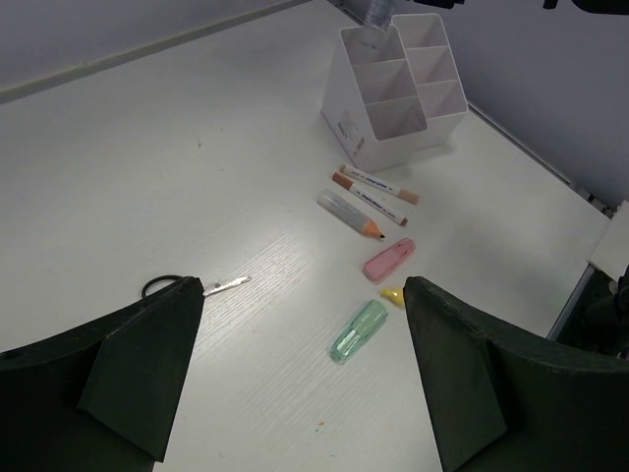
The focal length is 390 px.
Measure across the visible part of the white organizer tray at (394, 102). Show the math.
Real size ≈ 22.1 cm
Edge pixels: (321, 111), (457, 71)
Size in pixels = sqrt((457 - 321)^2 + (111 - 71)^2) = 142 px
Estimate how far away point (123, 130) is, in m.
0.51
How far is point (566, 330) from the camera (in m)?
0.50
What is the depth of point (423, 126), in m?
0.55
